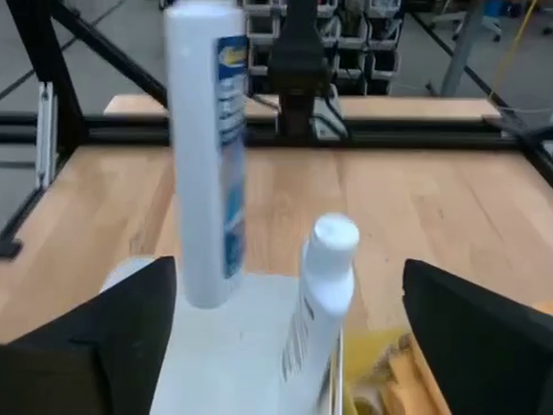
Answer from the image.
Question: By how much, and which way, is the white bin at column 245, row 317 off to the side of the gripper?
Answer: About 0.9 in left.

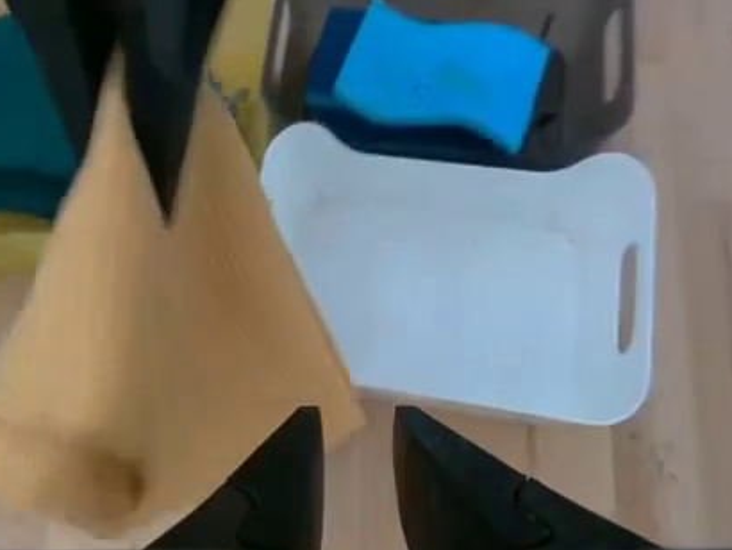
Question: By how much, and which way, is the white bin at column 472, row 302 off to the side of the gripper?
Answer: About 3.7 in right.

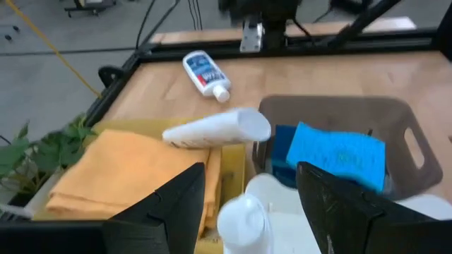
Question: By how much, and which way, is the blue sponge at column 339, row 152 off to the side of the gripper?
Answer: About 4.6 in right.

